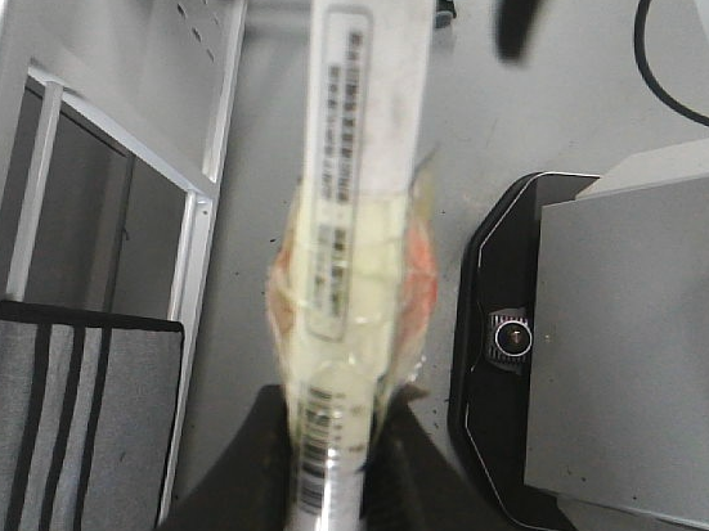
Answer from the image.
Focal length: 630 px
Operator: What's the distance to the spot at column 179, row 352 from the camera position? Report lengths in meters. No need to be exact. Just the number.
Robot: 0.62
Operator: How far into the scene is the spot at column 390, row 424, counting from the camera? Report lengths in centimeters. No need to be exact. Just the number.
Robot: 10
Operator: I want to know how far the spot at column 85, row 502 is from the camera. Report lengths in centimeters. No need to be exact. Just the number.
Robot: 46
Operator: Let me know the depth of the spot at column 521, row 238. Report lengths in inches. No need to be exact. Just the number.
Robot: 36
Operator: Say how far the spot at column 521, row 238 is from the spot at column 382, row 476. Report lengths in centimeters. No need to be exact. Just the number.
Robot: 86
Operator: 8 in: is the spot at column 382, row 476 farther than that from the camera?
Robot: No
